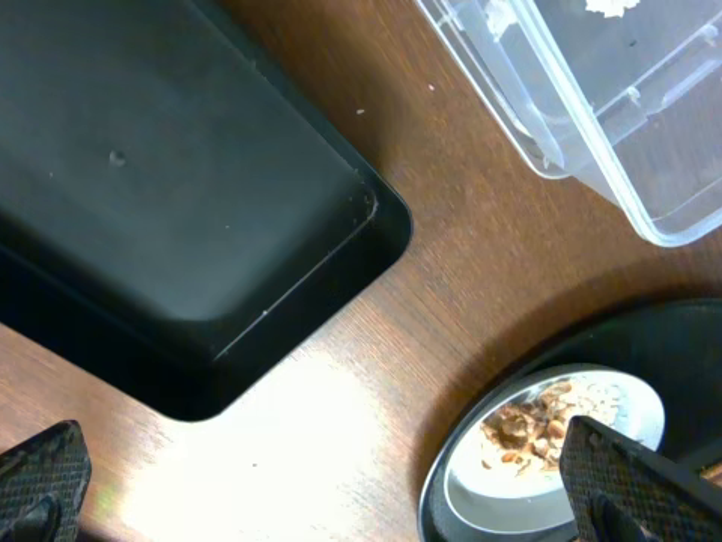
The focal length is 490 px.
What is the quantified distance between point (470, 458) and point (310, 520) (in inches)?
5.80

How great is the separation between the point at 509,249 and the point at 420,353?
0.094 m

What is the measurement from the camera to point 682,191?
22.4 cm

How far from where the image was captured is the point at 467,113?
27.4cm

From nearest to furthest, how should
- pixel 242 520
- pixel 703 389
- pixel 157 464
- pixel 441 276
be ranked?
pixel 441 276
pixel 157 464
pixel 242 520
pixel 703 389

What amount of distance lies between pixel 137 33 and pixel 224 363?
193mm

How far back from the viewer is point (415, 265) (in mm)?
314

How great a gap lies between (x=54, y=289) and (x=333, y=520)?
299 mm

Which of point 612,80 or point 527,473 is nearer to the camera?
point 612,80

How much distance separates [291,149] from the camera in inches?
10.27

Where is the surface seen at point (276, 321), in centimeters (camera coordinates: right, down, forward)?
(-5.3, 3.1, 30.0)

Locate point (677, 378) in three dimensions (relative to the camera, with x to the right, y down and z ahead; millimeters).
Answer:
(261, 89, 417)

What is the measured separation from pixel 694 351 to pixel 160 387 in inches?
16.00

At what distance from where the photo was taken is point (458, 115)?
0.273 m

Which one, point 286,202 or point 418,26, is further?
point 286,202

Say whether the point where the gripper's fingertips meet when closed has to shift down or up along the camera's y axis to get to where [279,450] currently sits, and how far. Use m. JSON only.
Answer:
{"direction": "down", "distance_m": 0.103}

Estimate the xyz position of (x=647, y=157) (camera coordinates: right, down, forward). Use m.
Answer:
(0.167, -0.066, 0.294)

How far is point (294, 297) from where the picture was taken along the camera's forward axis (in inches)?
11.80

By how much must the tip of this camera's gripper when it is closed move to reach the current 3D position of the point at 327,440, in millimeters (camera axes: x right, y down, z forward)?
(-19, 96, 279)

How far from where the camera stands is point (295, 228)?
0.929 feet

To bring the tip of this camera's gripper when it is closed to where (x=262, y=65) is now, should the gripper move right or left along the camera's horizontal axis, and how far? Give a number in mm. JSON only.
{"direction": "left", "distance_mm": 41}

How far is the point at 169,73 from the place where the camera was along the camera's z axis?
0.230 metres

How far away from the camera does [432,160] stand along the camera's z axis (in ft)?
0.928

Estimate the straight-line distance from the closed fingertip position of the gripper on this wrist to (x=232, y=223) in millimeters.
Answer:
200

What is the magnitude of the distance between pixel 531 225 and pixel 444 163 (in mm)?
76

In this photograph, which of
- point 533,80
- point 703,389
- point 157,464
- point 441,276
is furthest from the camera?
point 703,389
